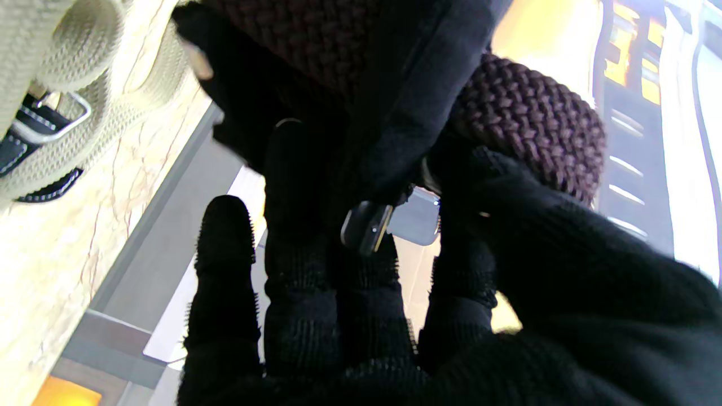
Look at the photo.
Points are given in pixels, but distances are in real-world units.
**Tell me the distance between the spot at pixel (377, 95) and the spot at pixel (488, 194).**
4 centimetres

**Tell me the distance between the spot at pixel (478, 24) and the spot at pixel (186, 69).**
32 centimetres

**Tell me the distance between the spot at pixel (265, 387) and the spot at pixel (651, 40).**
109 centimetres

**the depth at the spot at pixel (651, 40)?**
74 centimetres

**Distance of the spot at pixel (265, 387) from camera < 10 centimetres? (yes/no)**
Yes

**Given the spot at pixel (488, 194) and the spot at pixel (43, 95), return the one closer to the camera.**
The spot at pixel (488, 194)

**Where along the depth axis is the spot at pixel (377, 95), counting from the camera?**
7 centimetres

